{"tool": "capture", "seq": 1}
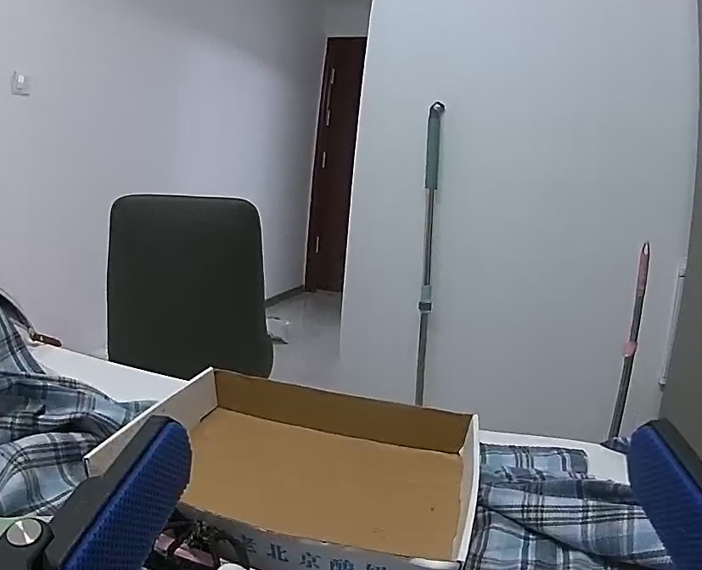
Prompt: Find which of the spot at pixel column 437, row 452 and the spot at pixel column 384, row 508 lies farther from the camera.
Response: the spot at pixel column 437, row 452

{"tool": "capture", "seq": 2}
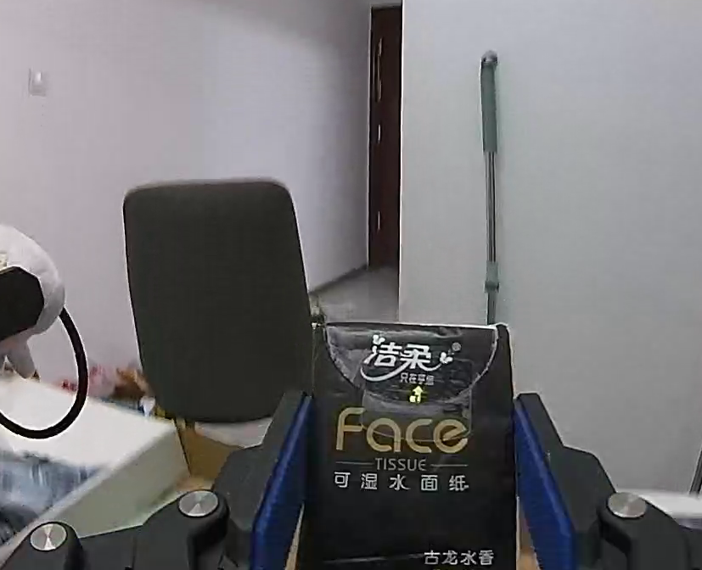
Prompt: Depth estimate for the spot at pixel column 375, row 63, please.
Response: roughly 397.3 cm

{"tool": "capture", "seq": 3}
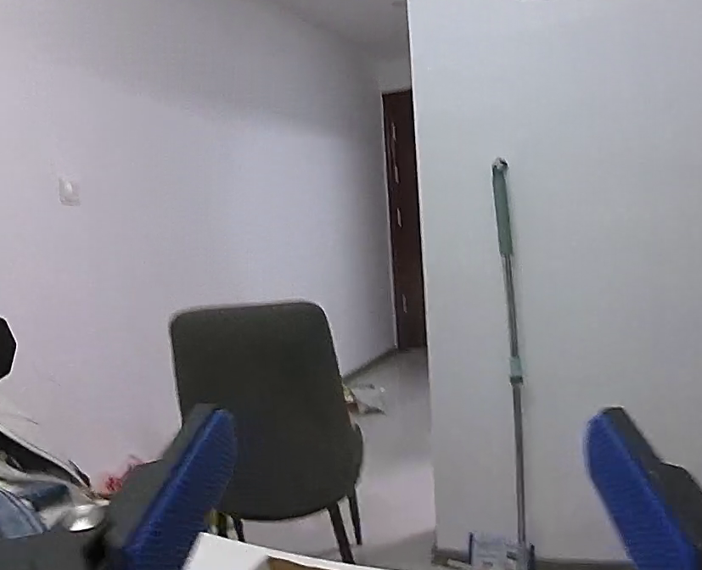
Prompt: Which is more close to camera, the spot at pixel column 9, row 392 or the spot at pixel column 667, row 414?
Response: the spot at pixel column 667, row 414

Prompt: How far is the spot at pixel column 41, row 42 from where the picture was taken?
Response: roughly 154.5 cm

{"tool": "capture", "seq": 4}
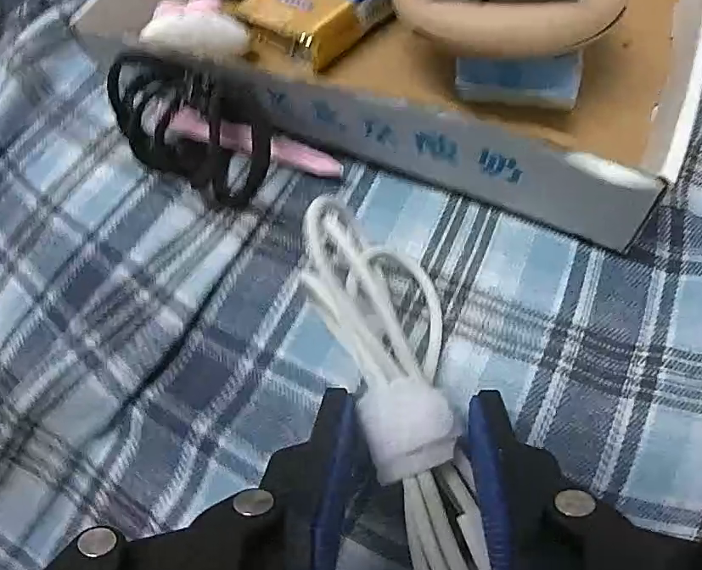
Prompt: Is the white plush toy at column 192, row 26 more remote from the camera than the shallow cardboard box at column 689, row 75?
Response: yes

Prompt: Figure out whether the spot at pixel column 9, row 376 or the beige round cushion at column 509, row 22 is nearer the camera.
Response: the beige round cushion at column 509, row 22

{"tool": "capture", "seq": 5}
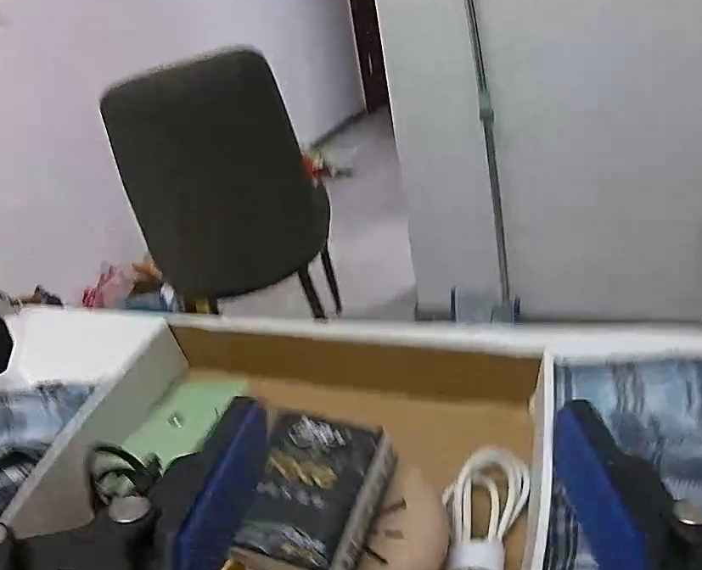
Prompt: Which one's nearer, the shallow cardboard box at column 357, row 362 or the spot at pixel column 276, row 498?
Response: the spot at pixel column 276, row 498

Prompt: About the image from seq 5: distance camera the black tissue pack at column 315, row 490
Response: roughly 17.8 cm

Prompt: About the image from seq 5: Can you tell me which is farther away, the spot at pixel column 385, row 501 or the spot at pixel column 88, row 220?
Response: the spot at pixel column 88, row 220

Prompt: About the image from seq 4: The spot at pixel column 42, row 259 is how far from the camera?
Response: roughly 18.7 cm

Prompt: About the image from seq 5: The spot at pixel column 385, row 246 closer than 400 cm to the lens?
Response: yes

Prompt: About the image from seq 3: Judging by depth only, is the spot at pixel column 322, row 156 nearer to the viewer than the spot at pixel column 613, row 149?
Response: no

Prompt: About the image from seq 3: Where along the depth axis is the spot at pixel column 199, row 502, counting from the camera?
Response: roughly 9.6 cm

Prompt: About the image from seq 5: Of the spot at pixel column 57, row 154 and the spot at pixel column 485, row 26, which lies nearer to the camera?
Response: the spot at pixel column 485, row 26

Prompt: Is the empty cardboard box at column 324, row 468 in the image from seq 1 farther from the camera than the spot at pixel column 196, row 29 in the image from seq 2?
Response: no

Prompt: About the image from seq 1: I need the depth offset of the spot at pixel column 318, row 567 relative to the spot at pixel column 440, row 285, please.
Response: roughly -117.9 cm

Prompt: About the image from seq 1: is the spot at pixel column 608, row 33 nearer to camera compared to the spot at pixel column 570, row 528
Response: no

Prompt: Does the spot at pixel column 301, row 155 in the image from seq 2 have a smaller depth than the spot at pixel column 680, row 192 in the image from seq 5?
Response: no

